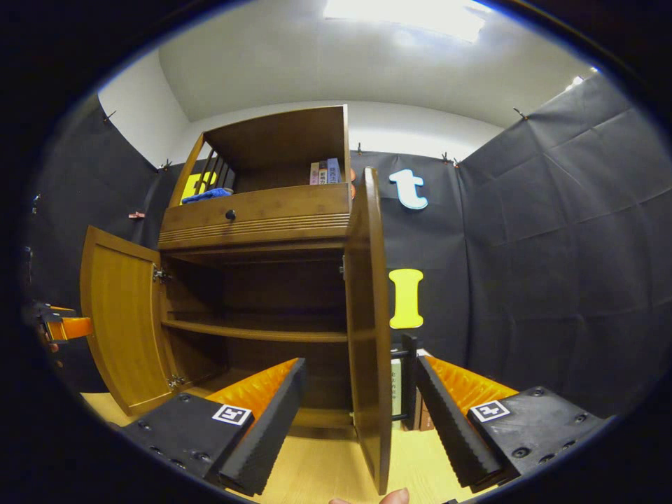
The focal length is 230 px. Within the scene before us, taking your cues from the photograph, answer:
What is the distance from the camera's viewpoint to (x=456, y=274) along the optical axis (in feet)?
3.325

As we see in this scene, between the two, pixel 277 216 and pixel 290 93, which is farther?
pixel 290 93

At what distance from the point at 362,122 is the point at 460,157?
977 millimetres

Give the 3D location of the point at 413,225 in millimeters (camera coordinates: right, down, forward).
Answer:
(395, -155, 1097)

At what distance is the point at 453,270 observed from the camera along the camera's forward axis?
1.019m

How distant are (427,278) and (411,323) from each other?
0.838 ft

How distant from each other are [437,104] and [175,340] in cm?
294.8

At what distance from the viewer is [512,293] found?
28.52 inches

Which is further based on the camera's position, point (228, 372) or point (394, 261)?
point (394, 261)

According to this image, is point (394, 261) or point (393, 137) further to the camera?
point (393, 137)

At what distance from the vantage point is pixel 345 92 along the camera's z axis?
173.2cm

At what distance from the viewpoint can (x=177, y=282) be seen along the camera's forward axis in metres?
0.532

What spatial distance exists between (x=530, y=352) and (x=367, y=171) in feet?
3.152

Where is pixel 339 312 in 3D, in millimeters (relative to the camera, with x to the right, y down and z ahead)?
(11, 234, 741)

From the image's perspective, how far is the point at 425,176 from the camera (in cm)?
119.8

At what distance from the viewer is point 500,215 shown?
839 mm

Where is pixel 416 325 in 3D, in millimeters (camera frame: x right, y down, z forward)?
(381, 398, 971)

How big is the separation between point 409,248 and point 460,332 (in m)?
0.555

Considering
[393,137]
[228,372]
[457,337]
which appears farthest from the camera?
[393,137]

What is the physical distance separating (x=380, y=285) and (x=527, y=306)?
88.2cm

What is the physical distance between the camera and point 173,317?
48.6 centimetres

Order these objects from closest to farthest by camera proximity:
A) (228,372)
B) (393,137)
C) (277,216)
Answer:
(277,216) < (228,372) < (393,137)

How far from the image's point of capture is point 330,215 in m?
0.489
